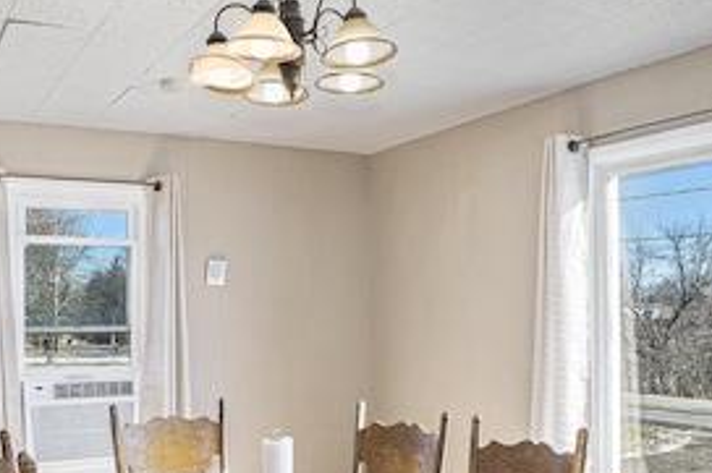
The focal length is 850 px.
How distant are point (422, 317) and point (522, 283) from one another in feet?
2.77

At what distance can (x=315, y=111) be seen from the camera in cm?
431

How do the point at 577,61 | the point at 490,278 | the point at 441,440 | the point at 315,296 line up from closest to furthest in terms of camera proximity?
the point at 441,440
the point at 577,61
the point at 490,278
the point at 315,296

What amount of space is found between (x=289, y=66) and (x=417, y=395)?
2910 mm

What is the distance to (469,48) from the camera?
11.1ft

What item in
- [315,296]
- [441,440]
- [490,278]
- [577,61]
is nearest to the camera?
[441,440]

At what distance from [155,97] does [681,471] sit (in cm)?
282

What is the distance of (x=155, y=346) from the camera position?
176 inches

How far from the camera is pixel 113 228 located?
4.57 m

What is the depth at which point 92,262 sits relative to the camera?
14.8 feet

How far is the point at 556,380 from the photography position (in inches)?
146

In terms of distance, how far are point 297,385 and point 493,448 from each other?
241 centimetres

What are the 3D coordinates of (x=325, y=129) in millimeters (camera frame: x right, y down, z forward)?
(-177, -569, 4725)

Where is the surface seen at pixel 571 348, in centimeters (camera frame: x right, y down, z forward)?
(92, 50, 371)

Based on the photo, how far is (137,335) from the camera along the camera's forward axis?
456cm

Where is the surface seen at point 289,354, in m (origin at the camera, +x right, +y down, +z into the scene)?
(-0.41, 0.71, 5.02)

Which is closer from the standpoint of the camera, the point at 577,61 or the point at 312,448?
the point at 577,61

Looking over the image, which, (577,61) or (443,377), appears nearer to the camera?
(577,61)

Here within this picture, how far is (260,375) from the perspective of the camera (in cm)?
490

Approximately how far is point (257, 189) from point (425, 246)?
3.40 ft

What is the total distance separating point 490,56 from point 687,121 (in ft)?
2.60

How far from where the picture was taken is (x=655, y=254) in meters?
3.68

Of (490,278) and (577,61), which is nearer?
(577,61)
